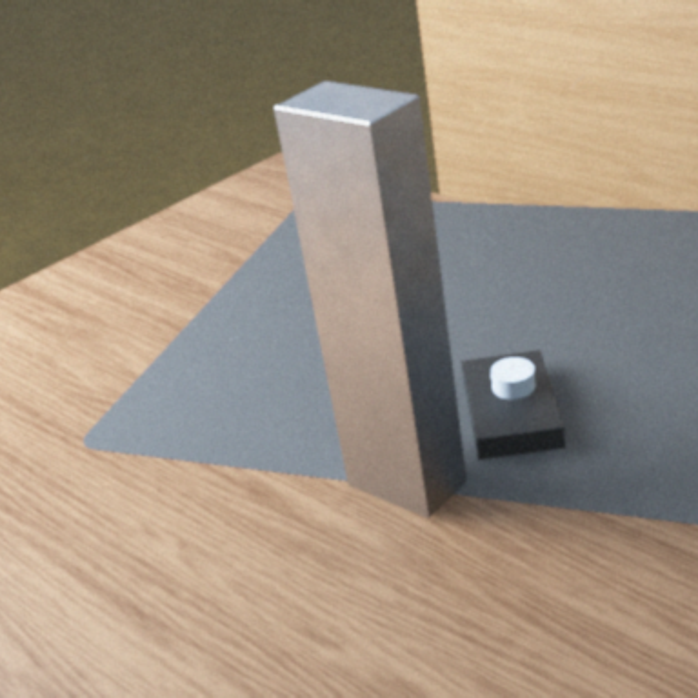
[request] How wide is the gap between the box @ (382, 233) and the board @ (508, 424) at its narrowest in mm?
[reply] 22
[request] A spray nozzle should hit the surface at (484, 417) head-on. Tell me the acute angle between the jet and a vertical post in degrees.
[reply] 0
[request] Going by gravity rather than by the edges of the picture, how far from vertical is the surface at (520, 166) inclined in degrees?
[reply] 0
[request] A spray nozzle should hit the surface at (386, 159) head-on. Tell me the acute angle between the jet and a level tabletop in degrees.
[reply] 0
